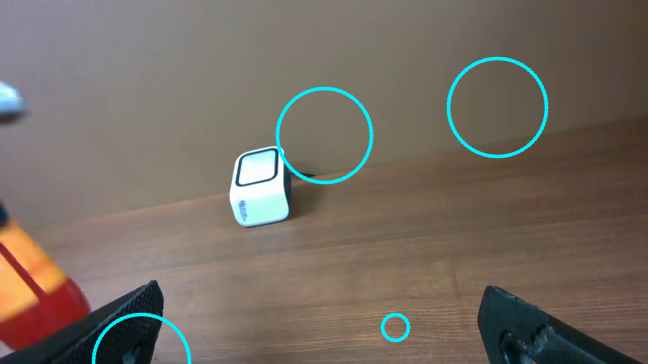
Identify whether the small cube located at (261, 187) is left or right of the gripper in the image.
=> left
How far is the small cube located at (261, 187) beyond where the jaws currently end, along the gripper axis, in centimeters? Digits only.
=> 38.6
